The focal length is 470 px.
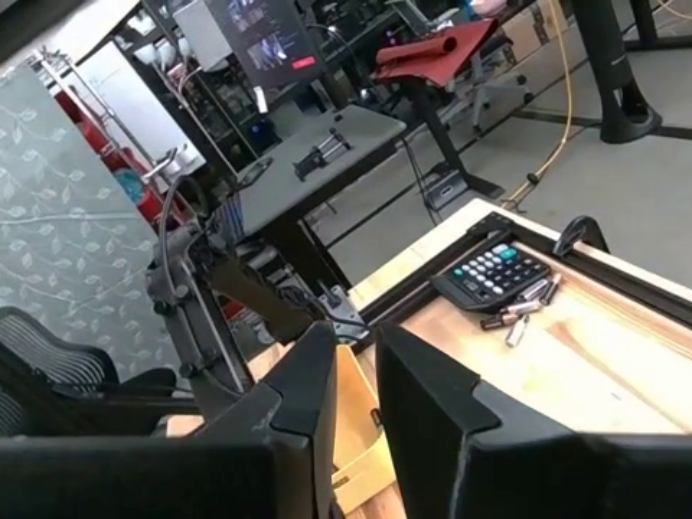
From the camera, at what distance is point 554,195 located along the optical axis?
2270 millimetres

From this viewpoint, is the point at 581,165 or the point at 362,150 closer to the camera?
the point at 362,150

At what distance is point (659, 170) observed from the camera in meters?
2.015

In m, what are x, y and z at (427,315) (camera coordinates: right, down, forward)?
(0.129, 0.088, 0.756)

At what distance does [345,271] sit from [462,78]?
1.643 m

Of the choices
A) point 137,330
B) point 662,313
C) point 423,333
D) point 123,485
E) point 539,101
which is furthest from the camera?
point 539,101

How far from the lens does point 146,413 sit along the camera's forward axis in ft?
2.269

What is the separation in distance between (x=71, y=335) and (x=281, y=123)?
2.606 m

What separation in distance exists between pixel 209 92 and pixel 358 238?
1.488m

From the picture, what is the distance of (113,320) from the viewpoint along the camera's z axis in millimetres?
2228

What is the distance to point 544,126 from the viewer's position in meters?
2.837

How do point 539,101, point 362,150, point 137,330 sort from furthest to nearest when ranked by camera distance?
1. point 539,101
2. point 137,330
3. point 362,150

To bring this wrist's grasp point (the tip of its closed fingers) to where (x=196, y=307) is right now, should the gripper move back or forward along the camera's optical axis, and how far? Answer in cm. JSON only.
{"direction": "forward", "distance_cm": 28.3}

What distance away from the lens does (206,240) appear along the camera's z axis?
0.449 metres

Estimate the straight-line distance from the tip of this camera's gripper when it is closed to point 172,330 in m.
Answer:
0.325

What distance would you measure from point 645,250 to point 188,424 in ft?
5.434

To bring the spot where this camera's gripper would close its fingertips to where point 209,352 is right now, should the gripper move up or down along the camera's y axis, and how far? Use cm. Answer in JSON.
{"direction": "down", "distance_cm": 5.7}

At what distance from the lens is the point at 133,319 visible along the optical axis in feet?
7.395

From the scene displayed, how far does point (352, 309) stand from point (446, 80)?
1586 mm

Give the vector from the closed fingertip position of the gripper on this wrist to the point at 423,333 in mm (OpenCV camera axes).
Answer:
(113, 95, 617)

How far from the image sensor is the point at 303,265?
119.7cm

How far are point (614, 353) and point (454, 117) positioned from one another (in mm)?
3215

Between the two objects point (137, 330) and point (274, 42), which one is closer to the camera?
point (274, 42)

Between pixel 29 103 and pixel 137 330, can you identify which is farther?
pixel 137 330

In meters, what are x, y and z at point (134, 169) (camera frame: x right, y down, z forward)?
(-1.002, -0.428, 2.161)

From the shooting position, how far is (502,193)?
2504 mm

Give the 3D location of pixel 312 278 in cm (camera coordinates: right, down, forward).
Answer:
(-8.9, 5.0, 121.2)
